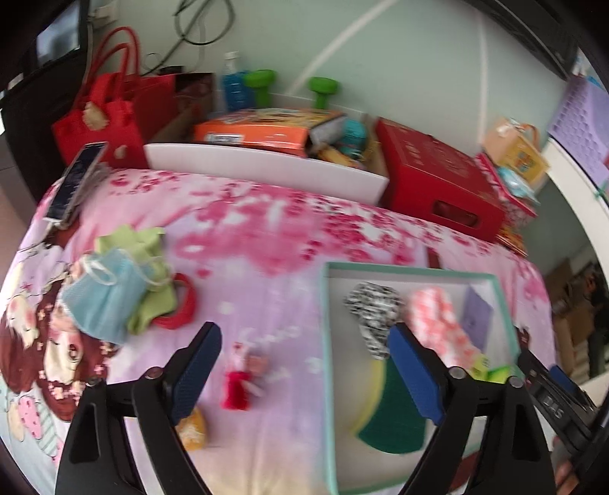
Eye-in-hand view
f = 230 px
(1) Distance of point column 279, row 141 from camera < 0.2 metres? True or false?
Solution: false
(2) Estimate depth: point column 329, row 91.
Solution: 0.420 metres
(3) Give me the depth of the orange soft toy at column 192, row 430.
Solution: 0.139 metres
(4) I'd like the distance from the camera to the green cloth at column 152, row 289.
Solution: 0.191 metres
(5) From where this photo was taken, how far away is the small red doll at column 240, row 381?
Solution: 0.171 metres
